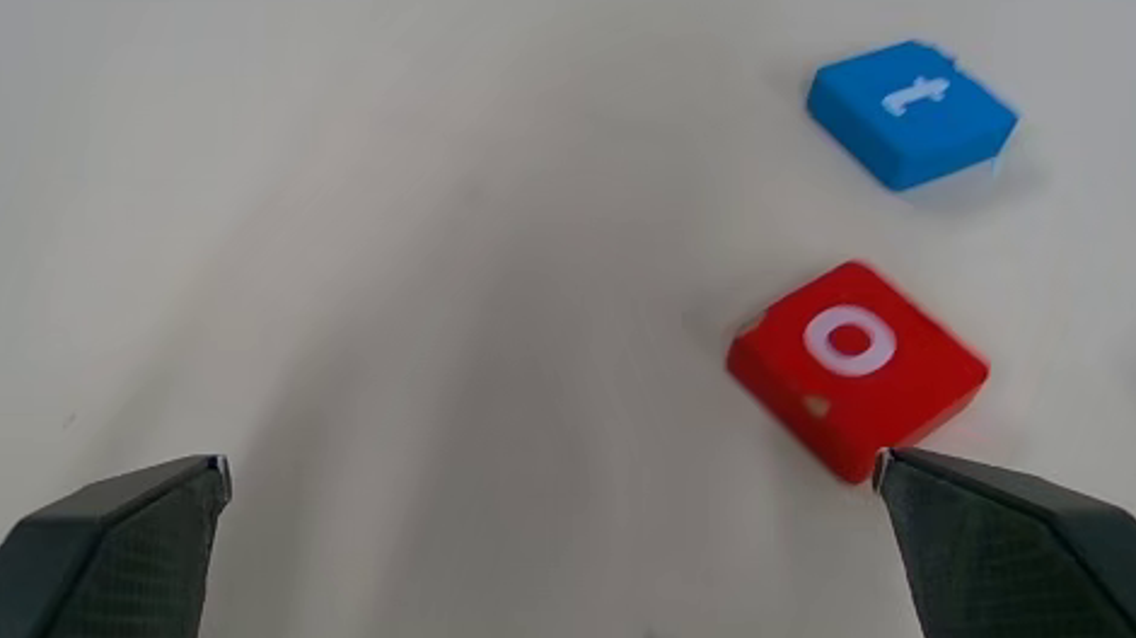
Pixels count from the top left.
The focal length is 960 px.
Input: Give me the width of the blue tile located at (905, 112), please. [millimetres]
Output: about 33 mm
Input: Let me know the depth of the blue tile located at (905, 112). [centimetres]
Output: about 19.2 cm
